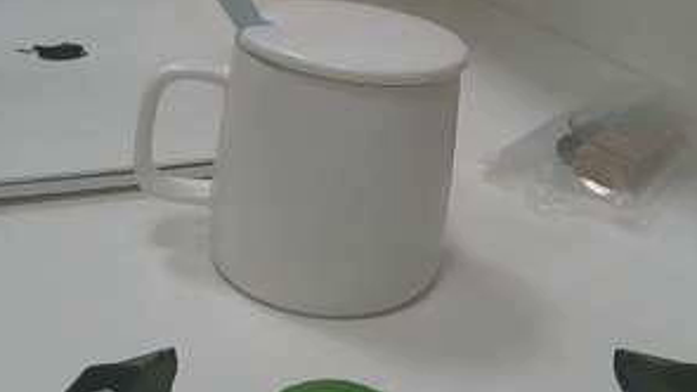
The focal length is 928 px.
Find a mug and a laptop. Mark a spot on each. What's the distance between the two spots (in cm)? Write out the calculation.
Mug: at (329, 156), depth ≈ 31.2 cm
Laptop: at (21, 83), depth ≈ 47.7 cm
Difference in the image plane ≈ 16.7 cm
Depth difference = 47.7 - 31.2 = 16.5 cm
Total distance = √(difference in the image plane² + depth difference²) = √(16.7² + 16.5²) = 23.5 cm
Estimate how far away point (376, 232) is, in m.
0.325
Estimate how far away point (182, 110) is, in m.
0.470
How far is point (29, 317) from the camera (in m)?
0.311
